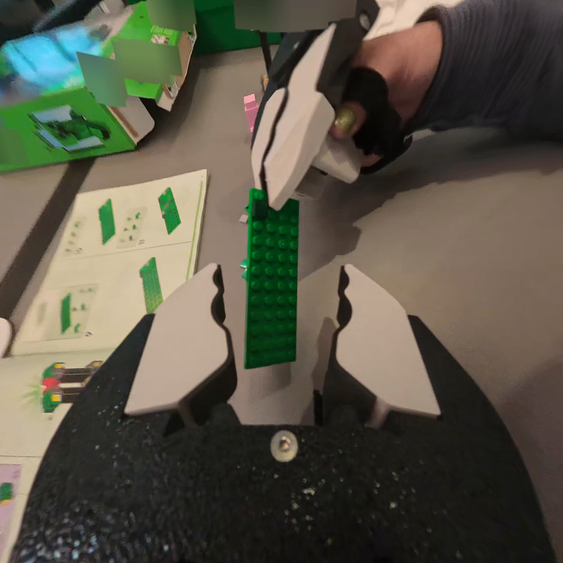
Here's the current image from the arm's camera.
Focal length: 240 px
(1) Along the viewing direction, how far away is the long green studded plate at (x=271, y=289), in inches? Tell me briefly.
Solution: The camera sees the long green studded plate at (x=271, y=289) at a depth of 5.2 inches.
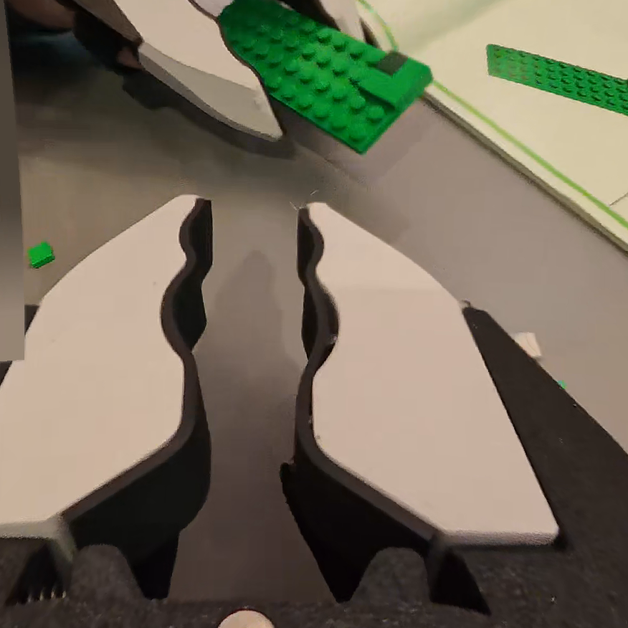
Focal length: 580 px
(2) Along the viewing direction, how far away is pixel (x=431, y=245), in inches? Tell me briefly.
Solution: The camera sees pixel (x=431, y=245) at a depth of 7.6 inches.
